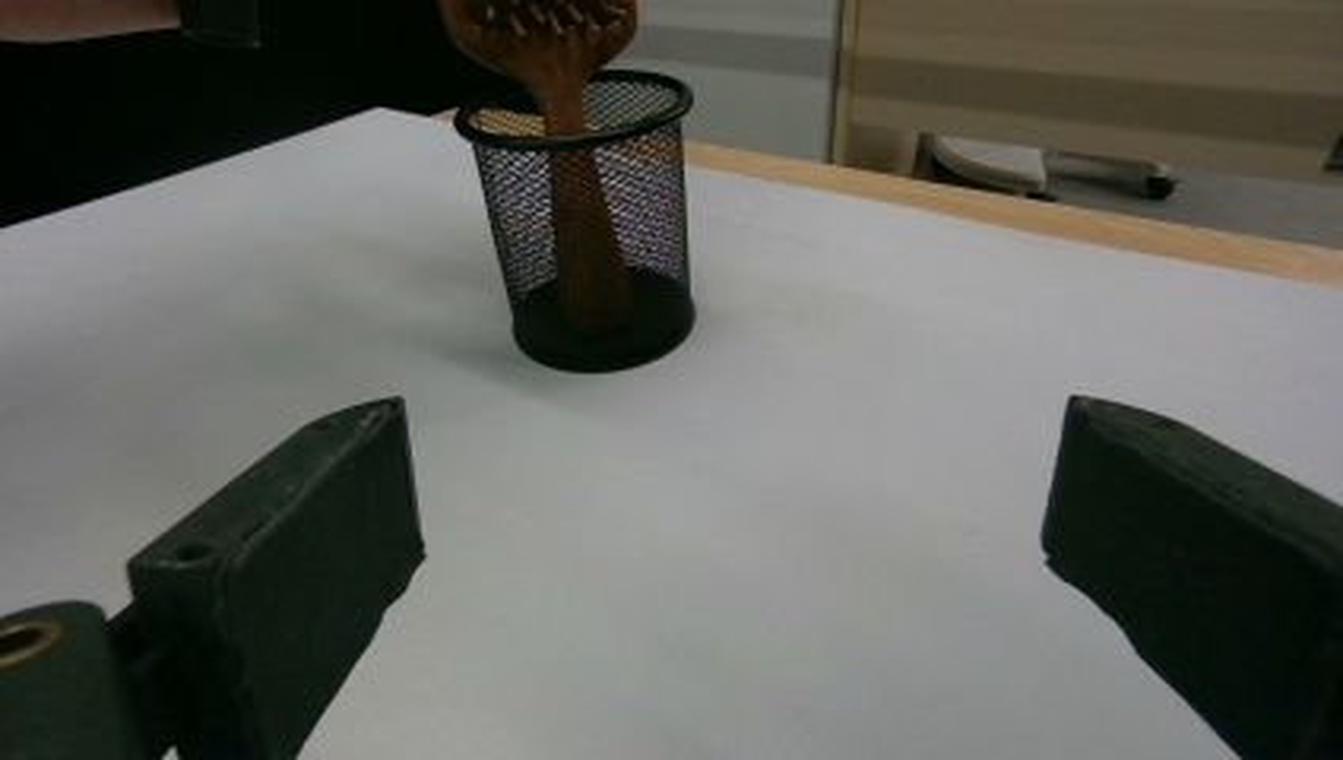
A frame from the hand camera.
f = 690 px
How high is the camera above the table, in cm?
~17.0 centimeters
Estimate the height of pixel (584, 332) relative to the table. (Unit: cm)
~1.7 centimeters
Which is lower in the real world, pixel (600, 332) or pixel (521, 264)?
pixel (600, 332)
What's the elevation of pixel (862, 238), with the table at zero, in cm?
~0.0 centimeters
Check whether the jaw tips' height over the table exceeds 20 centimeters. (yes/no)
no
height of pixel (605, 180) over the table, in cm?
~7.9 centimeters
